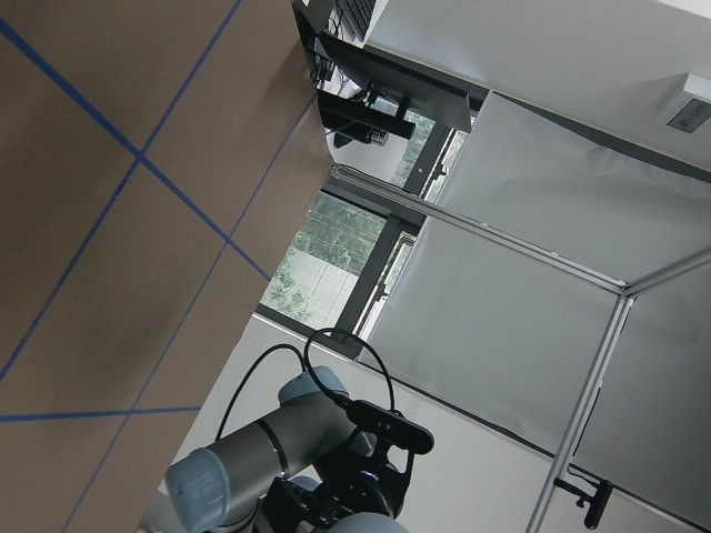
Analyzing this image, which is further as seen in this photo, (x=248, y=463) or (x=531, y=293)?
(x=531, y=293)

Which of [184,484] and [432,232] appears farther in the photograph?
[432,232]

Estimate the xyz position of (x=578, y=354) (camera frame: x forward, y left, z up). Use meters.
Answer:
(1.680, -0.726, -0.281)

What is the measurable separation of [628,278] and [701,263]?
47.5 centimetres

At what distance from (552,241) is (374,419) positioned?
148.7 cm

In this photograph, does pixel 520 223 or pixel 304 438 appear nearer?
pixel 304 438

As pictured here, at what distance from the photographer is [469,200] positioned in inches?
73.10

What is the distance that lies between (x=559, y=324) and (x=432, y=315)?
41.5 centimetres

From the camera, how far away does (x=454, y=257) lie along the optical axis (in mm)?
1762

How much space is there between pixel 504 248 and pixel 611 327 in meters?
0.407

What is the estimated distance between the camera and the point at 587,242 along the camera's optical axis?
1824 mm

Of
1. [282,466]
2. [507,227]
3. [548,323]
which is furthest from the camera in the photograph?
[507,227]

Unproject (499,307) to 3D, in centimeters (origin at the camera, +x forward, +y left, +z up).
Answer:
(172.8, -48.2, -12.8)

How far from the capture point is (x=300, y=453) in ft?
1.799

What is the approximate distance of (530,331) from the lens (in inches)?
67.32

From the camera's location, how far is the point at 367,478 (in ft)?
1.675

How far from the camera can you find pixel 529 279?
172.9 centimetres

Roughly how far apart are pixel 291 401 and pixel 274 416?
0.036m

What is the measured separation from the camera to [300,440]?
55.5 cm

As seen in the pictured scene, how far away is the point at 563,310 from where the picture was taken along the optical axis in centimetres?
170.5

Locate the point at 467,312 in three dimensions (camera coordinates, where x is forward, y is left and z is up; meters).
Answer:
(1.733, -0.375, -0.148)

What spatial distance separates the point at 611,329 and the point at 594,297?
0.432 feet

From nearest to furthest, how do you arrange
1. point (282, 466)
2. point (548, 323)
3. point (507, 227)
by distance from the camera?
point (282, 466) → point (548, 323) → point (507, 227)
